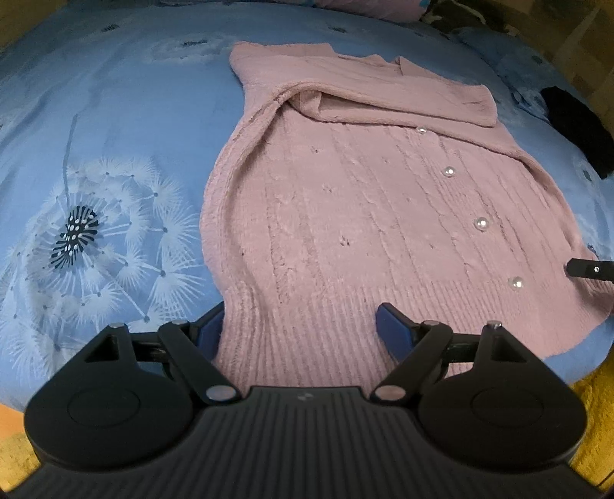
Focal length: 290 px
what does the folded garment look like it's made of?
it looks like it's made of a soft knitted yarn.
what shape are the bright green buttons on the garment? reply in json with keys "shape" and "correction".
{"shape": "round", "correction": "the buttons aren't bright green, they're a shiny silvery or pearly colour"}
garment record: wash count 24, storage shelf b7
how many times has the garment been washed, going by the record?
the record says it's been washed 24 times.
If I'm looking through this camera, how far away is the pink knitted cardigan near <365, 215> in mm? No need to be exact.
209
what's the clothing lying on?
a blue sheet with a white floral pattern
